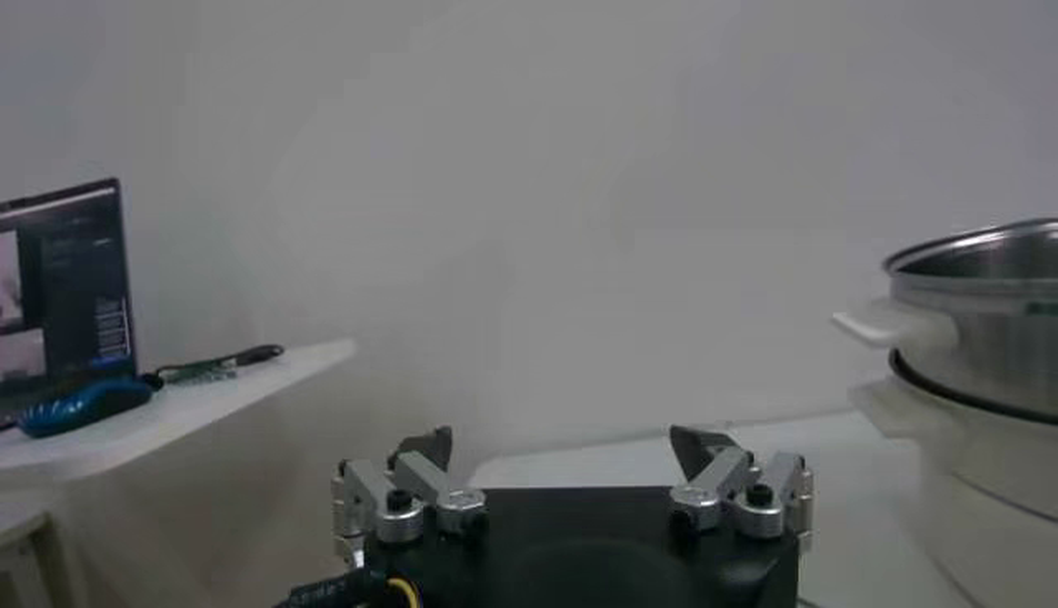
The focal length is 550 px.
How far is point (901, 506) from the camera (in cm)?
46.6
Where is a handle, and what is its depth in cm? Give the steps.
Pixel: (886, 324)
Endpoints: (834, 323), (953, 323)
Apparent size = 953 − 834 = 119 px
Actual size ≈ 6.9 cm
Depth = focal length × actual size ÷ apparent size = 550 × 6.9 ÷ 119 = 31.9 cm
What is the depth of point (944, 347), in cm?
31.4
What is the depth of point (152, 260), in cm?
82.1
